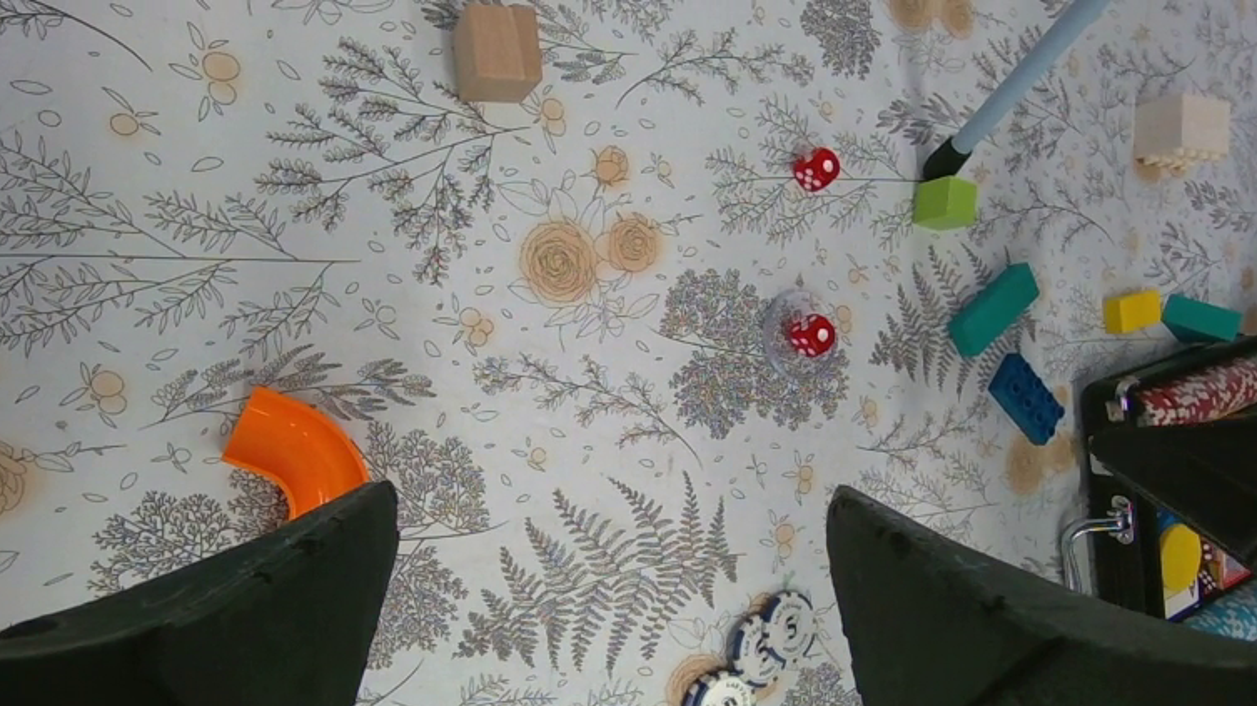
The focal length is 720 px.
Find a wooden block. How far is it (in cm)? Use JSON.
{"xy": [506, 50], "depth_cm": 29.8}
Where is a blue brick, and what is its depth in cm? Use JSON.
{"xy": [1022, 396], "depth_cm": 47.9}
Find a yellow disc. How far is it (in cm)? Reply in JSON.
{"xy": [1181, 551], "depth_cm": 52.0}
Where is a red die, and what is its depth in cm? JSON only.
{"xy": [812, 334], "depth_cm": 38.4}
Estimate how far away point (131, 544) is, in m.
0.27
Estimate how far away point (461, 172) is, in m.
0.32
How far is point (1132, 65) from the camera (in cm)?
53.5
